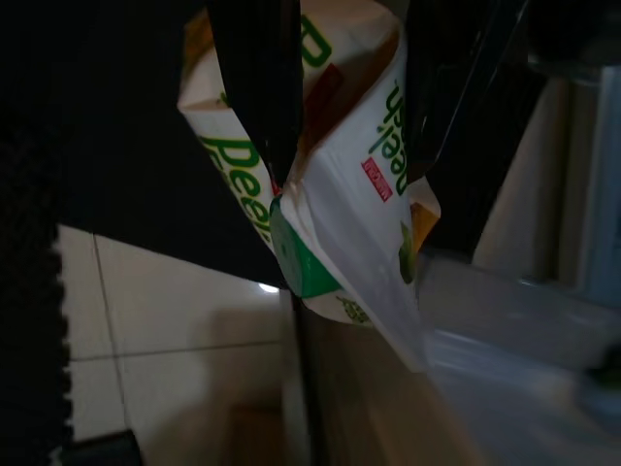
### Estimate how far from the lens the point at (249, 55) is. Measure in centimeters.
Its depth is about 6.8 centimeters.

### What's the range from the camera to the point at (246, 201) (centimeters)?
Close to 11.8 centimeters.

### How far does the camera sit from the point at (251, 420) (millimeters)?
I'd estimate 697 millimeters.

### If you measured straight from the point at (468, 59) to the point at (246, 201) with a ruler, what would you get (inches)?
Approximately 2.9 inches.

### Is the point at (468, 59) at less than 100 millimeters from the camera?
yes

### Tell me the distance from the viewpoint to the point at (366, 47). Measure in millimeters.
Maybe 85 millimeters.

